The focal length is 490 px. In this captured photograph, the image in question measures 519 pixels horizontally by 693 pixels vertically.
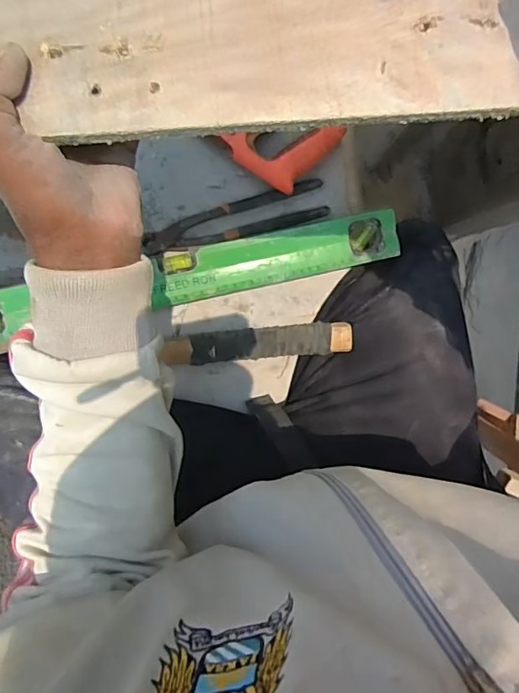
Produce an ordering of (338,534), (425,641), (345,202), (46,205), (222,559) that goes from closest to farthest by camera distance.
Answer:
(425,641), (46,205), (338,534), (222,559), (345,202)

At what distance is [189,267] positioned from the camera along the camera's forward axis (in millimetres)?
557

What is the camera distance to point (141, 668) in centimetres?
22.4

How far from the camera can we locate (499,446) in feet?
3.914

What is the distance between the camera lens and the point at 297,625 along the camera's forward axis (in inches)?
8.81

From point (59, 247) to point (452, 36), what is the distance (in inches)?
9.59

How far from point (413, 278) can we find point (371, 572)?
412 mm

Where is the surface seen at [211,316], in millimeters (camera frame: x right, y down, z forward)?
(-58, -38, 594)

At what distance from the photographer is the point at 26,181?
23.9cm

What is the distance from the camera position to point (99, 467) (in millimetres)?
299

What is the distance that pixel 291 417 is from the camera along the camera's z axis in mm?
550

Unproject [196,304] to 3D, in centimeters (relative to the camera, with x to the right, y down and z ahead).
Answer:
(-7.6, -5.2, 58.7)

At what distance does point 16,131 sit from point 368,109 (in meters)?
0.185

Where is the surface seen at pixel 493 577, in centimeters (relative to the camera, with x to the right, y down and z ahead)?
(12.4, 12.2, 26.8)

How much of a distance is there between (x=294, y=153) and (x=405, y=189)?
0.313 m

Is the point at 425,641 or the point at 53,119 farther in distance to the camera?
the point at 53,119

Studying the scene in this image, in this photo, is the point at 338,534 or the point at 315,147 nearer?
the point at 338,534

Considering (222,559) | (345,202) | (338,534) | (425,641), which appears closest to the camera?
(425,641)

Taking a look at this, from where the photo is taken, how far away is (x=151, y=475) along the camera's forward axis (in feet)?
1.082

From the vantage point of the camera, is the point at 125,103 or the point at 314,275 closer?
the point at 125,103

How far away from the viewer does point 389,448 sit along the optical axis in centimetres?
52.9

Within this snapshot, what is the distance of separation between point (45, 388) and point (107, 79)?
17.8 cm

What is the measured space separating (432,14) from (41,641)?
0.375 meters
